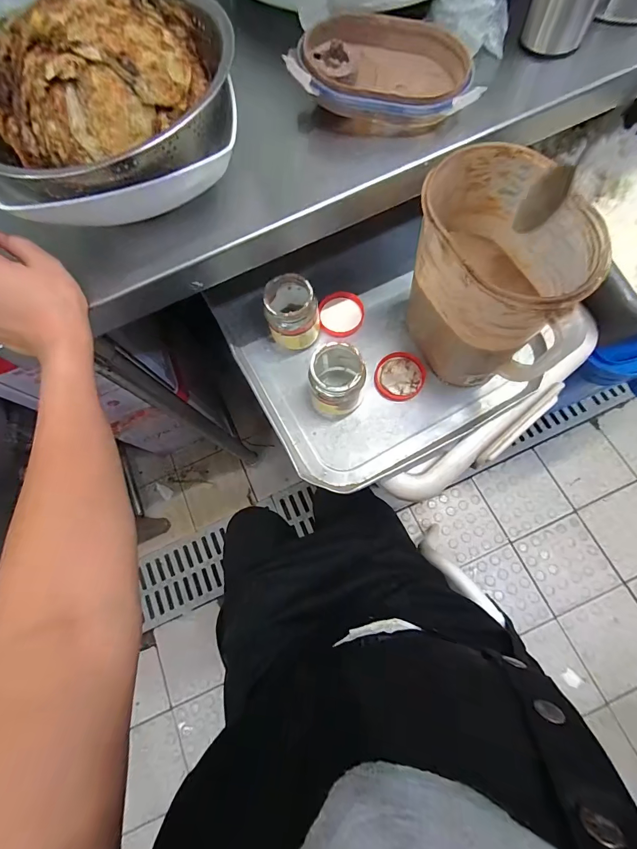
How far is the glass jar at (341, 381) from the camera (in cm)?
45.5
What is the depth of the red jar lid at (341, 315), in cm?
51.8
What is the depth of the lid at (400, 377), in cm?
48.7
